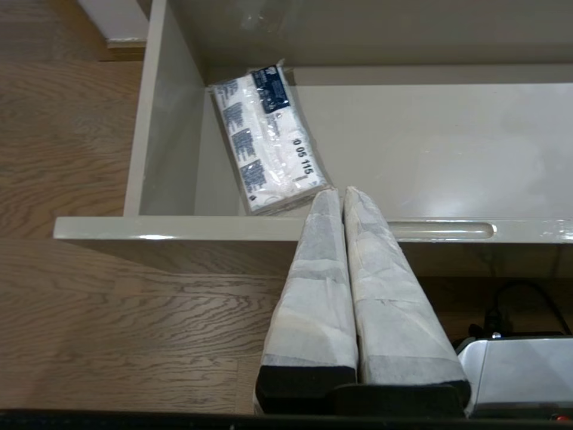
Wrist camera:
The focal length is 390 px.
Measured point to point, the surface at x=253, y=286 and the tissue pack at pixel x=266, y=137 are 46 cm apart.
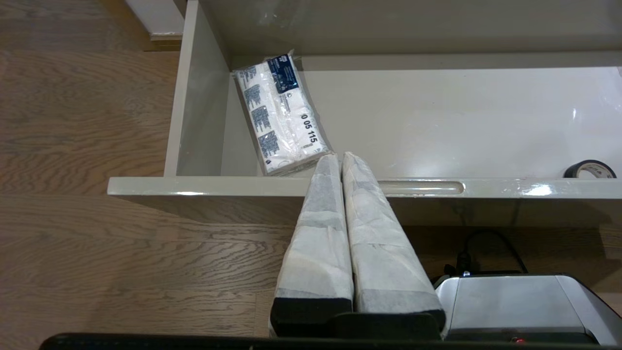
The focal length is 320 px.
Measured point to point, the tissue pack at pixel x=282, y=114 and the surface at x=519, y=127 are 39 cm apart.
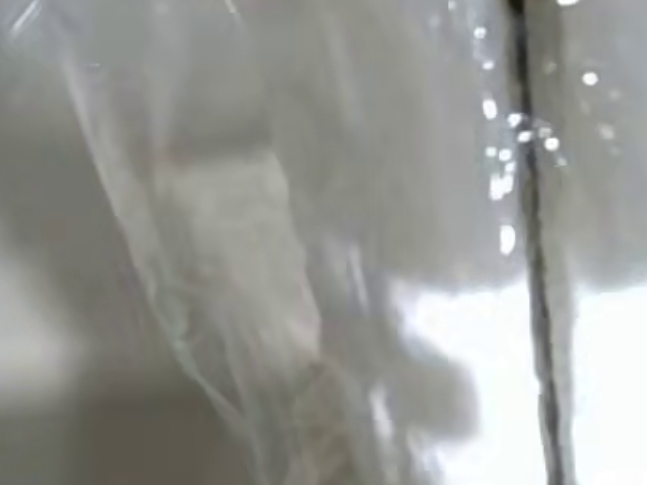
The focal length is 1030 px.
Measured point to point, the surface at x=34, y=414 and the surface at x=37, y=102 are 16 cm apart.
